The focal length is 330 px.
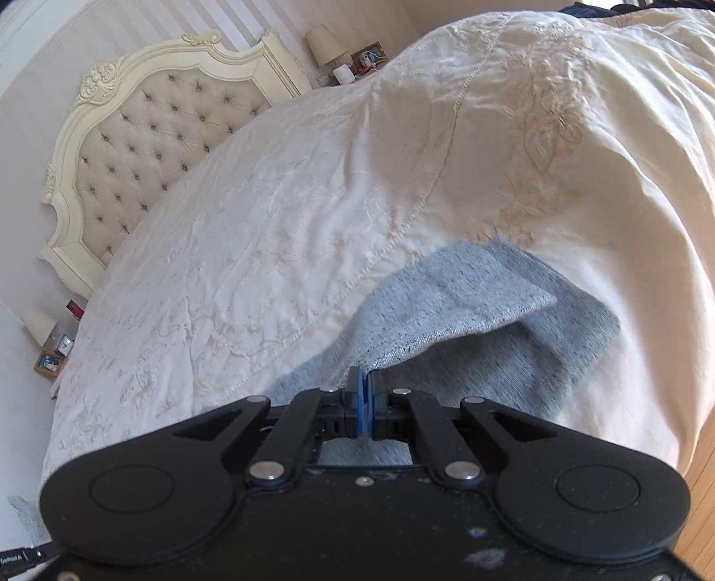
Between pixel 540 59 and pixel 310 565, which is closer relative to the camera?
pixel 310 565

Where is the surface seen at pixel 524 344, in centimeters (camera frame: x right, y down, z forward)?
(10.5, 3.3, 20.3)

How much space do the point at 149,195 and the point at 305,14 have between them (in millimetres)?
1428

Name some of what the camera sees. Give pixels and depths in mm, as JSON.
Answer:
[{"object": "tufted cream headboard", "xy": [148, 148], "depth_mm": 1396}]

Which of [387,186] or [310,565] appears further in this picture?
[387,186]

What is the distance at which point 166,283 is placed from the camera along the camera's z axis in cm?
74.2

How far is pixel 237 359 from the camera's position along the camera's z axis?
381 millimetres

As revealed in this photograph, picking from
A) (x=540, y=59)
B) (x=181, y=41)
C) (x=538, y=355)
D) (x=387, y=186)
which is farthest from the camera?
(x=181, y=41)

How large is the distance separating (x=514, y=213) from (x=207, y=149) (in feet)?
5.873

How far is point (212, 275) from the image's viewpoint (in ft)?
1.885

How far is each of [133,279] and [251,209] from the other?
2.469 ft

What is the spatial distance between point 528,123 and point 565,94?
1.83 inches

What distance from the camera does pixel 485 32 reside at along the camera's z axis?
13.25 inches

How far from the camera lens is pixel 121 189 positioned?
1407mm

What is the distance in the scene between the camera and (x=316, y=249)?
450mm

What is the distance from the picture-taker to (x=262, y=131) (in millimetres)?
1267

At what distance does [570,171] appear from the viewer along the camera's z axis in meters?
0.222

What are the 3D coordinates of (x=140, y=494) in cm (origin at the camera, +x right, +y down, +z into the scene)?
(-4.0, 3.6, 4.2)
